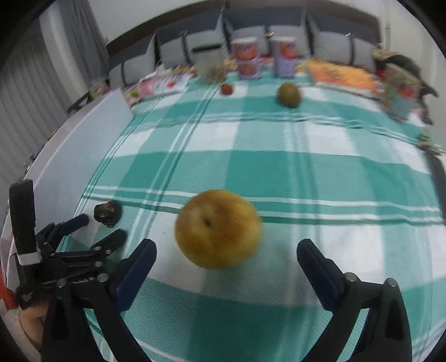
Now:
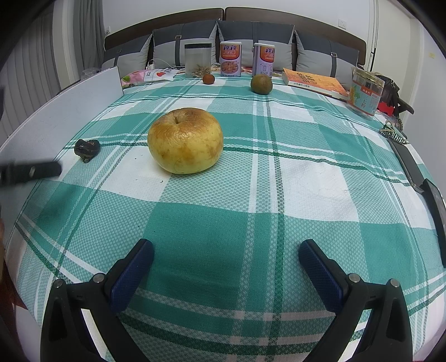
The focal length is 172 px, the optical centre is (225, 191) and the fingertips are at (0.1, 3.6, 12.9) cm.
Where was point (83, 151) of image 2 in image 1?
[105, 221]
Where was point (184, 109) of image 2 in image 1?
[211, 193]
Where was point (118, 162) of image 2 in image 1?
[146, 236]
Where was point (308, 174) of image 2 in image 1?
[349, 247]
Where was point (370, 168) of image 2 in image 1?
[408, 214]
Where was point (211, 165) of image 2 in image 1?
[250, 257]
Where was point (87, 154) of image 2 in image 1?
[110, 222]
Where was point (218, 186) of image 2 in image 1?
[258, 278]
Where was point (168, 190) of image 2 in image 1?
[207, 286]
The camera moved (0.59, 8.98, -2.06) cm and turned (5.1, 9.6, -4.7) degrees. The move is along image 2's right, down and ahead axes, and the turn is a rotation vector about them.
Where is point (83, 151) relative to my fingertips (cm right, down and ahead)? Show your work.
In image 1: (105, 221)
Lens distortion: too large to triangulate
Depth ~ 16.2 cm
Right of the camera ~ -18.6 cm
Down from the camera ~ -5.2 cm
From the fingertips = (right, down, depth) - fingertips = (-18.6, -5.2, 16.2) - (0.1, 3.6, 12.9) = (-18.7, -8.8, 3.3) cm
Would the fingertips close on that exact spot? no
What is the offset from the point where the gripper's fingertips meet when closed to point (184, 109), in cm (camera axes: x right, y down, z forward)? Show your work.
In image 1: (211, 193)
Lens distortion: too large to triangulate
Depth ~ 13.9 cm
Right of the camera ~ -3.7 cm
Down from the camera ~ -7.4 cm
From the fingertips = (right, down, depth) - fingertips = (-3.7, -7.4, 13.9) - (0.1, 3.6, 12.9) = (-3.8, -11.0, 1.0) cm
Would the fingertips close on that exact spot? no
